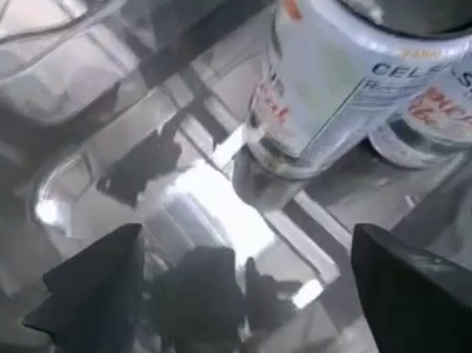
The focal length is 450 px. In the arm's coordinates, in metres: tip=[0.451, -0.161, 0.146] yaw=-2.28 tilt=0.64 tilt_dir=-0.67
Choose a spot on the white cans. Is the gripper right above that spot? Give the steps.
White cans: pixel (363, 43)
Spot straight below the gripper: (230, 274)
Offset right in the picture ≈ 0.028 m
Offset up in the picture ≈ 0.047 m
Picture right, in the arm's axes = (cos(yaw), sin(yaw)) = (cos(-2.28), sin(-2.28)) = (-0.651, -0.759)
Picture up, in the arm's axes = (-sin(yaw), cos(yaw)) = (0.759, -0.651)
Move = offset right × picture right + offset up × picture up = 0.028 × (-0.651, -0.759) + 0.047 × (0.759, -0.651) = (0.017, -0.052) m
New position = tip + move = (0.451, -0.161) + (0.017, -0.052) = (0.468, -0.213) m
Distance to move = √(0.017² + (-0.052)²) = 0.055 m
Lined up (within 0.02 m)? 0.055 ≥ 0.02, so no
